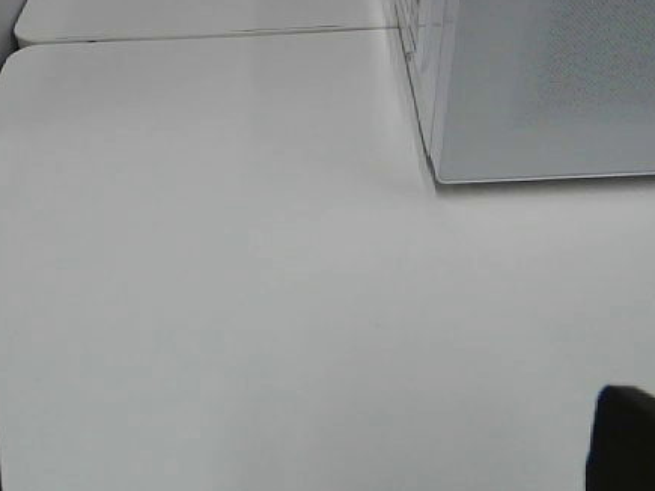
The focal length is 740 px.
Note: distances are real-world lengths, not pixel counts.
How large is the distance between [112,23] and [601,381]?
1.835ft

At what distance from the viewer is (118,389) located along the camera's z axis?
0.427 m

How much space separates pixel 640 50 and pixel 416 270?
19.0 cm

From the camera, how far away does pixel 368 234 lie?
51.5 centimetres

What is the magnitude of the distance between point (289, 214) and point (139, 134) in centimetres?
16.0

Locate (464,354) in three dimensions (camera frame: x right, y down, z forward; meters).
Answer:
(0.081, 0.064, 0.443)

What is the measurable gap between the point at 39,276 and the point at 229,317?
136 millimetres

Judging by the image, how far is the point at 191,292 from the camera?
0.480 m

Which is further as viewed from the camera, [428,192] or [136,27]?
[136,27]

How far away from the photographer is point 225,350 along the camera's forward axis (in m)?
0.446

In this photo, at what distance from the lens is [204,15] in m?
0.735

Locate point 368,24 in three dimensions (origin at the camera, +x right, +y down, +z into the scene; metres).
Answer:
(0.038, -0.211, 0.714)

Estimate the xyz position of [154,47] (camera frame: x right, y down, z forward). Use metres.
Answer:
(-0.163, -0.187, 0.697)

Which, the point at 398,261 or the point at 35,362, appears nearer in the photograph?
the point at 35,362

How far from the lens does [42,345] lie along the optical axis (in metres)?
0.450

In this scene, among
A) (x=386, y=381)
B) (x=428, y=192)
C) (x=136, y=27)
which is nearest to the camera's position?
(x=386, y=381)

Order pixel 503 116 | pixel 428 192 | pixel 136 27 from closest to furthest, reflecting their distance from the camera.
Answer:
pixel 503 116 → pixel 428 192 → pixel 136 27

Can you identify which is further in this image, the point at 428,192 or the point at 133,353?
the point at 428,192

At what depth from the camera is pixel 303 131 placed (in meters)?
0.599

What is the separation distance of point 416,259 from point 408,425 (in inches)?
4.97

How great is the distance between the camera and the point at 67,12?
74.5 centimetres

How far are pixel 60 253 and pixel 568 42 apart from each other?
35.6cm

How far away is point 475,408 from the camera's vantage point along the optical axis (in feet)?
1.365
